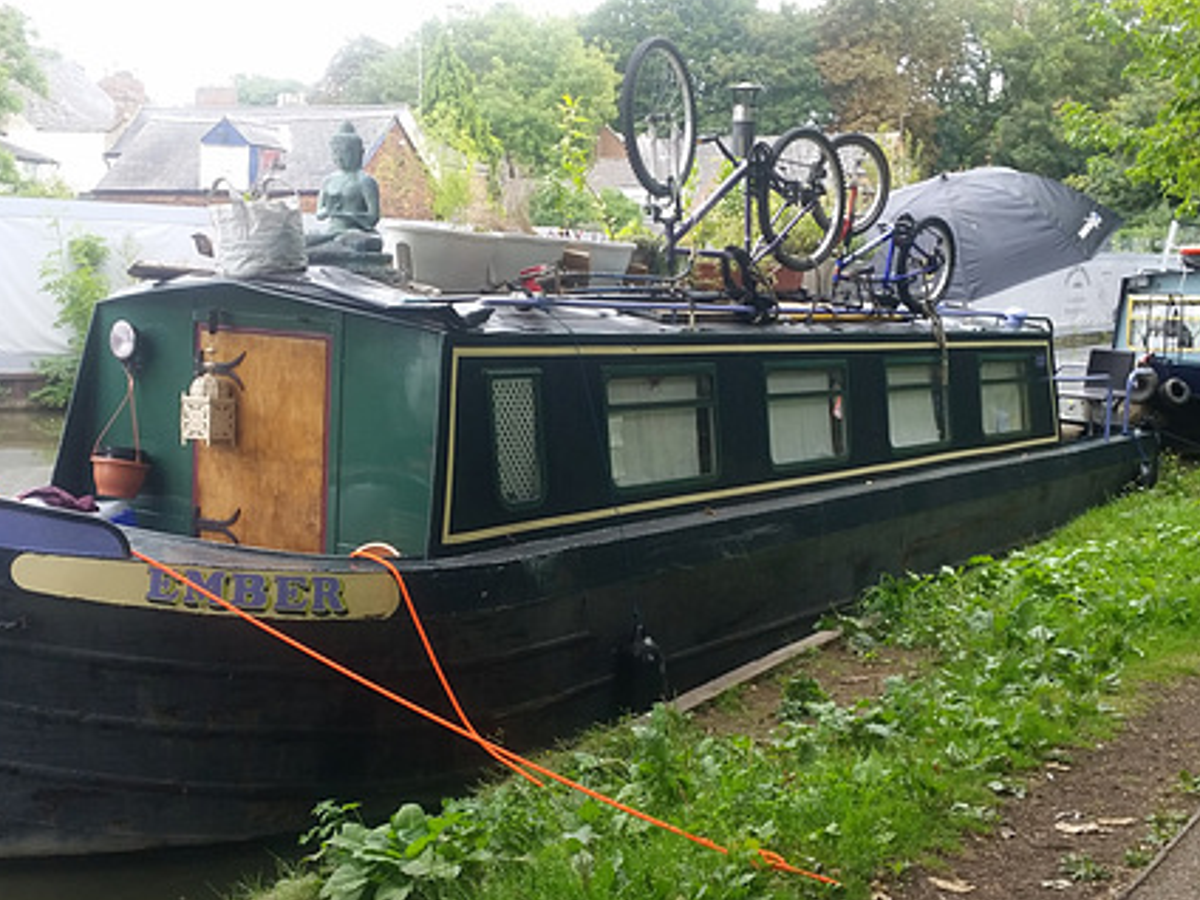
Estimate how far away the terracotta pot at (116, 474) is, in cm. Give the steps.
Endpoints: (91, 470), (148, 470)
Actual size ≈ 29.2 cm
Size in pixels = 148 - 91 = 57 px
Focal length ≈ 1540 px
Depth = focal length × actual size / size in pixels = 1540 × 29.2 / 57 = 788.9 cm
